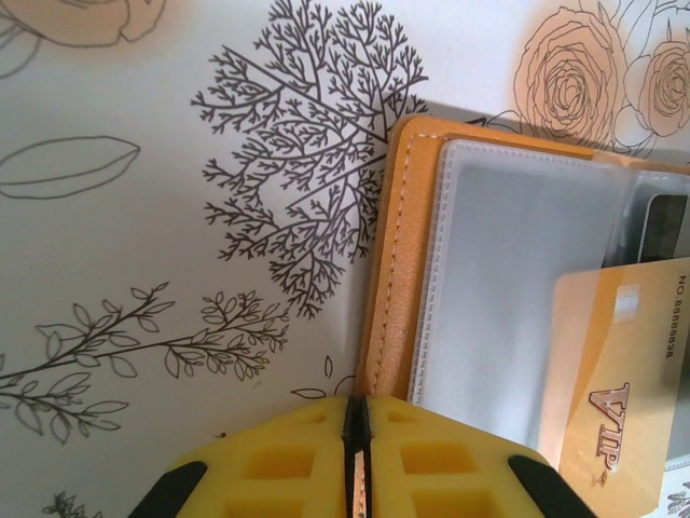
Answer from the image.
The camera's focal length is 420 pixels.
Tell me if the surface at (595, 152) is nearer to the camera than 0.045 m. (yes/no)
no
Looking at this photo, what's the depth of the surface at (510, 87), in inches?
3.8 in
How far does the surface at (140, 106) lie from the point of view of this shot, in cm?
6.6 cm
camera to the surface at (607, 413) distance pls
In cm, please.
11.8 cm
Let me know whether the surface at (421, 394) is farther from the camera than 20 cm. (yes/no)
no
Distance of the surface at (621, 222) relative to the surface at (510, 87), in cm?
4.6 cm
